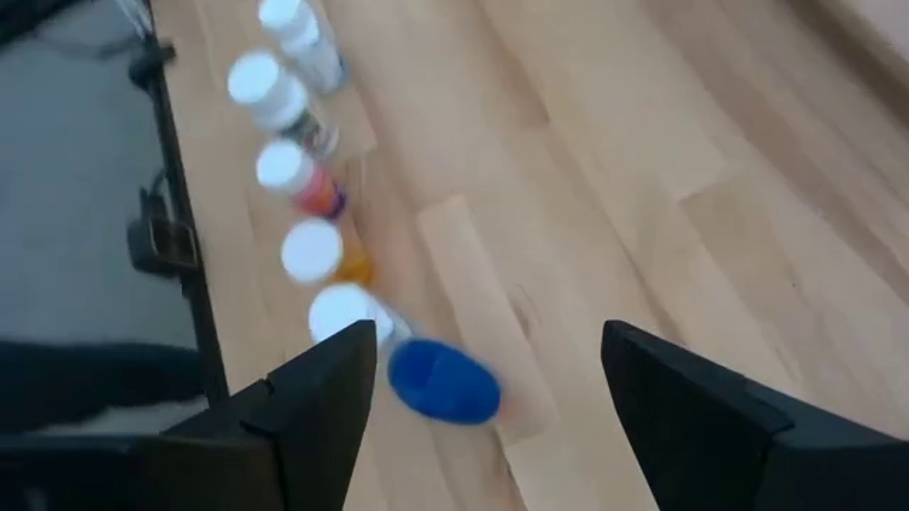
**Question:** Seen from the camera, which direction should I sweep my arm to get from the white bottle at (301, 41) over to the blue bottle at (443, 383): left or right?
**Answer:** right

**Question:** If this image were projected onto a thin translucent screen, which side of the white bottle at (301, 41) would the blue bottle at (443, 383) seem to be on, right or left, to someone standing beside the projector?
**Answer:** right

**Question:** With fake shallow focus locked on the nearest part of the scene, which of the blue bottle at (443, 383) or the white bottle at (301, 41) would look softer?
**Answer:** the white bottle

